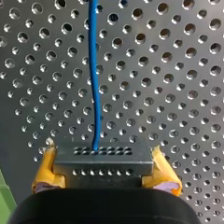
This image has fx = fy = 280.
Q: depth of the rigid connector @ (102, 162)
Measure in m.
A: 0.116 metres
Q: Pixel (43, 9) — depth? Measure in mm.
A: 233 millimetres
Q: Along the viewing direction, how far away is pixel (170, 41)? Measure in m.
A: 0.243 metres
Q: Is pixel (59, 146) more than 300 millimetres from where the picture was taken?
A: no
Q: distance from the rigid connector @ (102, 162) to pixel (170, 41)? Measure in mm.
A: 160 millimetres
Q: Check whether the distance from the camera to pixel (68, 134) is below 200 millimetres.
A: no
